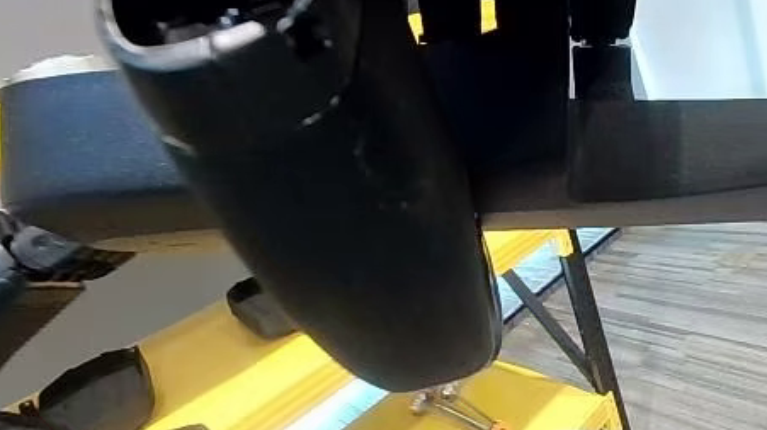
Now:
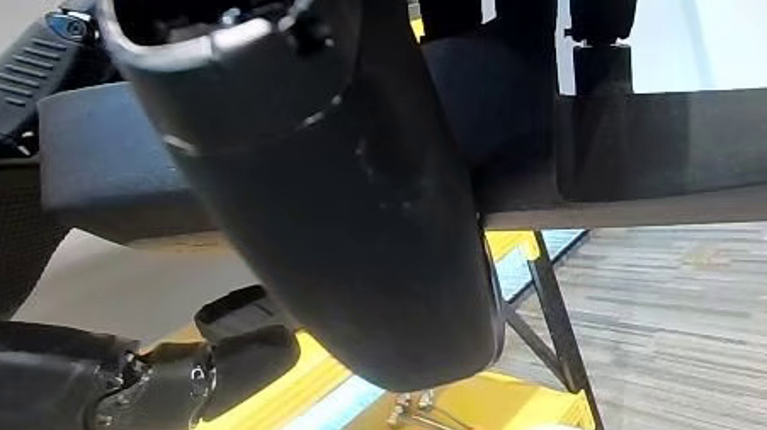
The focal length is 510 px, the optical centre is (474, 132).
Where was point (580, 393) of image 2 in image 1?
[608, 394]
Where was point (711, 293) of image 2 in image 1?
[749, 298]
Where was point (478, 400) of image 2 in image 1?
[502, 393]
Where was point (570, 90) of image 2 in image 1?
moved
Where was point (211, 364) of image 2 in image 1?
moved
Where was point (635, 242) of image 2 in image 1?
[669, 240]
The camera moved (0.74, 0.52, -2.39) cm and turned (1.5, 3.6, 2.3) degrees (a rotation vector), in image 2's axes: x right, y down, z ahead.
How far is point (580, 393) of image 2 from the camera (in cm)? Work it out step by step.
In image 1: (608, 394)
Lens distortion: small
With the camera's turn undone = (608, 394) rotated by (-1.5, -3.6, -2.3) degrees = (586, 402)
Shift in y = 402 - 393 = 9 px, too small to triangulate
Depth by eye: about 97.2 cm
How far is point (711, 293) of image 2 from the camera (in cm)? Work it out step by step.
In image 1: (749, 298)
Lens distortion: small
With the camera's turn undone = (749, 298) rotated by (-1.5, -3.6, -2.3) degrees = (718, 297)
Shift in x = 718 - 711 = 7 px, too small to triangulate
Depth by eye: about 138.6 cm
